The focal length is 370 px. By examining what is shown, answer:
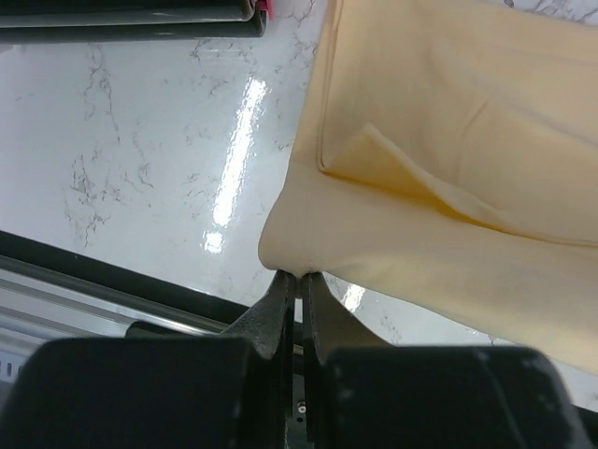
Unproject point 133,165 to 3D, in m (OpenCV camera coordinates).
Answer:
(-0.142, -0.050, 0.301)

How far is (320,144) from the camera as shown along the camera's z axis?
0.29 metres

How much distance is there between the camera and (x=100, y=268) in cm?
33.4

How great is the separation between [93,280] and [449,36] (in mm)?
365

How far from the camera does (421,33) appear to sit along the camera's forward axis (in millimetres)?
267

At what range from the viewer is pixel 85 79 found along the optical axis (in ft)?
0.92

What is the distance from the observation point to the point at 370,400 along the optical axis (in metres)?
0.03

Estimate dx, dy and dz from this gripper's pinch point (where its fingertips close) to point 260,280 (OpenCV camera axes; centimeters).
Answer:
(-3.9, 3.1, 18.7)

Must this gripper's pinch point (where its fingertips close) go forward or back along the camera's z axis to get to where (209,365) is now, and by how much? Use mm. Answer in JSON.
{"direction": "back", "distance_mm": 117}

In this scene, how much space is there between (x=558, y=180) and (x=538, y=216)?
0.03 m

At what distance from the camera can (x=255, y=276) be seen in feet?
1.10

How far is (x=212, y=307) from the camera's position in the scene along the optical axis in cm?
34.7

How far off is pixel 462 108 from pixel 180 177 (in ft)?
0.76

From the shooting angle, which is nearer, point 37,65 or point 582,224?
point 37,65

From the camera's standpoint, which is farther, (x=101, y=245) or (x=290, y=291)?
(x=101, y=245)

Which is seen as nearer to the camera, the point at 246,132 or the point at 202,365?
the point at 202,365

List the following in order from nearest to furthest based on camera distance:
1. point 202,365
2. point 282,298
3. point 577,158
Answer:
point 202,365, point 282,298, point 577,158

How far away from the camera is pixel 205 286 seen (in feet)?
1.11

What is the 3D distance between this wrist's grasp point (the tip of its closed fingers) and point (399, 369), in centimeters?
11.8

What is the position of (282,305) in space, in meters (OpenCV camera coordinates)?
(-0.006, 0.021, 0.099)

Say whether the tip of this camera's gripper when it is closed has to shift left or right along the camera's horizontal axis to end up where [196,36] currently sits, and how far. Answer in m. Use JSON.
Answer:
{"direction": "left", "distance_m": 0.070}

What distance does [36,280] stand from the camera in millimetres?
336

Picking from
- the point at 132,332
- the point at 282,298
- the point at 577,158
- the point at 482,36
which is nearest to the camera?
the point at 282,298

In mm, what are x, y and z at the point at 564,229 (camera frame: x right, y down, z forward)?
(223, 3, 310)

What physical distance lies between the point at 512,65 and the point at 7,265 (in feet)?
1.51

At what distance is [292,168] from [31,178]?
0.22 m
